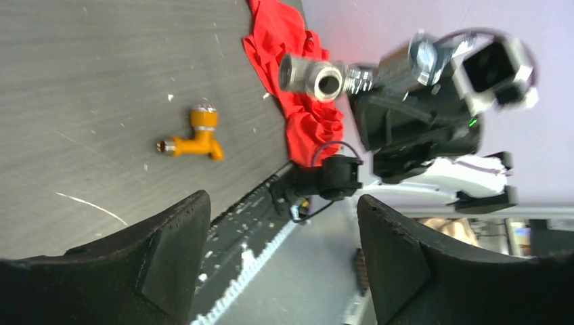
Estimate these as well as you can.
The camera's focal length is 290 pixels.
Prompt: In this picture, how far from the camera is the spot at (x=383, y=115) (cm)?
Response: Approximately 23.7 centimeters.

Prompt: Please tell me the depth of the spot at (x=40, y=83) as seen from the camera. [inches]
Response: About 11.2 inches from the camera.

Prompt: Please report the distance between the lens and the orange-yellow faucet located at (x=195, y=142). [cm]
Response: Looks like 41.1 centimeters.

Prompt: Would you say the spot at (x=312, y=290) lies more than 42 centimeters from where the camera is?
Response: Yes

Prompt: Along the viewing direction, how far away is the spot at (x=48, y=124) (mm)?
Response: 286 millimeters or so.

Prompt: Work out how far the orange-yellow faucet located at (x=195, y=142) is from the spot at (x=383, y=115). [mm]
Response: Just about 271 millimeters.

